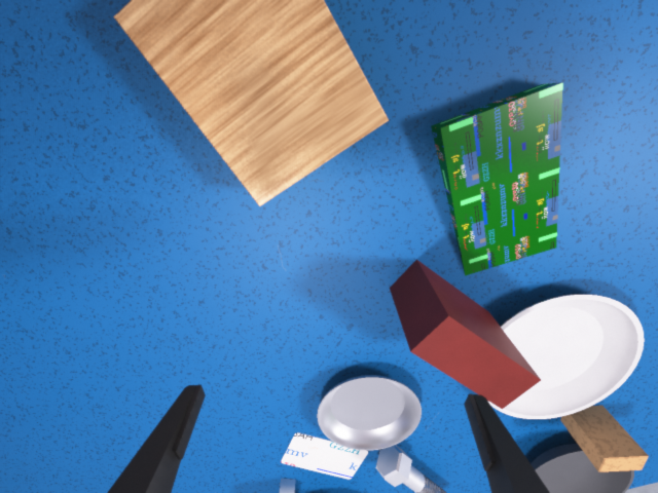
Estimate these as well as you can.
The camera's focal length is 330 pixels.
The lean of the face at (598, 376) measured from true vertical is 54 deg.
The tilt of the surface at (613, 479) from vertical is 42 deg.
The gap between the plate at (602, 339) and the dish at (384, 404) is 5.5 cm.
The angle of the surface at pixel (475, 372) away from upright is 90 deg.
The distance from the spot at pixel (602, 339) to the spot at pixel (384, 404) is 21.0 cm.
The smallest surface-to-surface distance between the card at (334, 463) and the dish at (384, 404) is 2.4 cm.
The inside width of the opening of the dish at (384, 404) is 9.8 cm.
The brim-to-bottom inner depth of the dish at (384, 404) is 1.3 cm.
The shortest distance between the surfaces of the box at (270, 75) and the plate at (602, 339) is 19.3 cm.
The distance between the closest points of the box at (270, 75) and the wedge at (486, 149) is 3.7 cm.
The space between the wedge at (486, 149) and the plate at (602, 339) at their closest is 3.8 cm.
